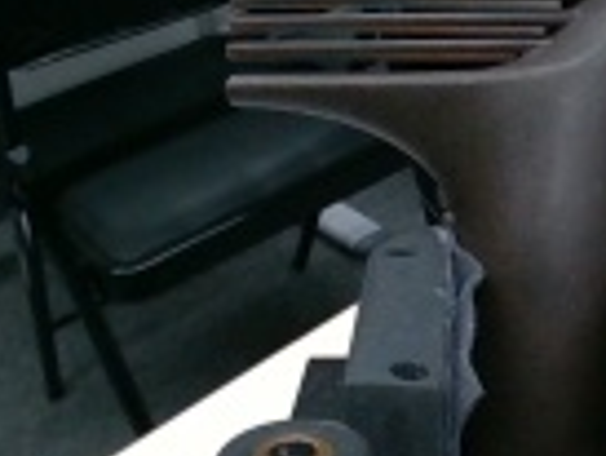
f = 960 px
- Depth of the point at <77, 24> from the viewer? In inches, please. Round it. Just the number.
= 34
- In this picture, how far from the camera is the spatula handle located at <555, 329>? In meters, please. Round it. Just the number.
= 0.10
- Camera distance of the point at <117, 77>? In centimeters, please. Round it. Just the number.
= 123
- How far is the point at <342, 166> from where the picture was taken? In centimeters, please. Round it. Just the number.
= 105
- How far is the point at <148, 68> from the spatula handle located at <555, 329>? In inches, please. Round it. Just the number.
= 46
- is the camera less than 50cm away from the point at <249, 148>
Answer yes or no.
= no
